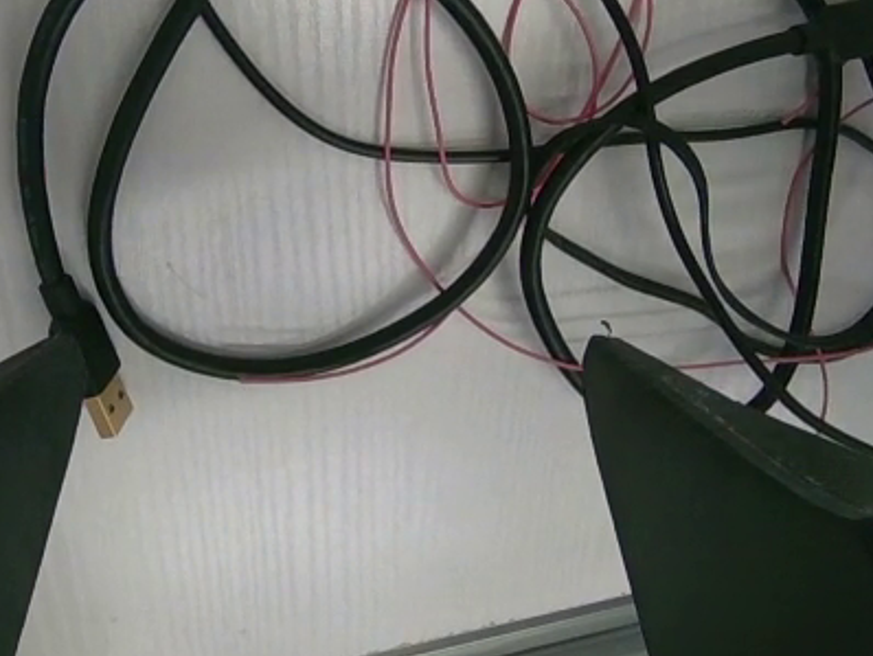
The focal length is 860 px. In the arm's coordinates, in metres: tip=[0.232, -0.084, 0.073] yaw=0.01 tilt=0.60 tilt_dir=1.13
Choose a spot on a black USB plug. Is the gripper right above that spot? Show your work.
Black USB plug: at (77, 319)
Spot straight below the gripper: (256, 237)
Gap right in the picture ≈ -0.042 m
Gap up in the picture ≈ -0.012 m
Picture right, in the arm's axes = (cos(yaw), sin(yaw)) = (cos(0.01), sin(0.01)) = (1.000, 0.010)
Picture up, in the arm's axes = (-sin(yaw), cos(yaw)) = (-0.010, 1.000)
Move = gap right × picture right + gap up × picture up = -0.042 × (1.000, 0.010) + (-0.012) × (-0.010, 1.000) = (-0.042, -0.012) m
New position = tip + move = (0.232, -0.084) + (-0.042, -0.012) = (0.190, -0.096) m
Distance to move = √((-0.042)² + (-0.012)²) = 0.044 m
Lined up (within 0.02 m)? 0.044 ≥ 0.02, so no
